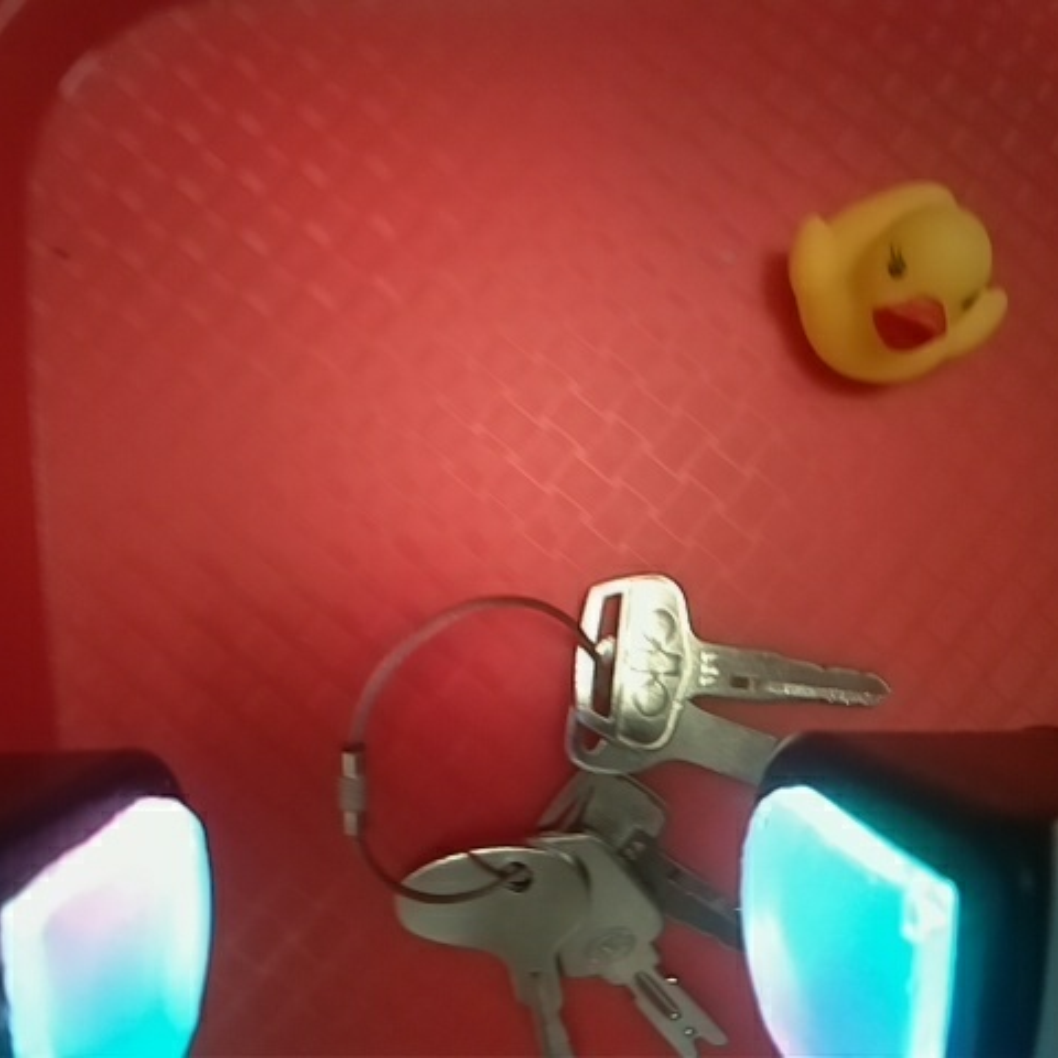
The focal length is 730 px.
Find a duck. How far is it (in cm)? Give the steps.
Position in the image: (898, 298)
Edge pixels: (800, 318), (990, 253)
Size in the image = √((990 − 800)² + (318 − 253)²) = 201 px
True size ≈ 2.9 cm
Depth = focal length × true size / size in the image = 730 × 2.9 / 201 = 10.5 cm
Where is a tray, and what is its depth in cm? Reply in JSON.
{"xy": [320, 325], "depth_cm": 13.0}
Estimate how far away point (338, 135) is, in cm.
13.0
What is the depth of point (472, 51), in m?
0.130
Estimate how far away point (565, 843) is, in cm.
12.4
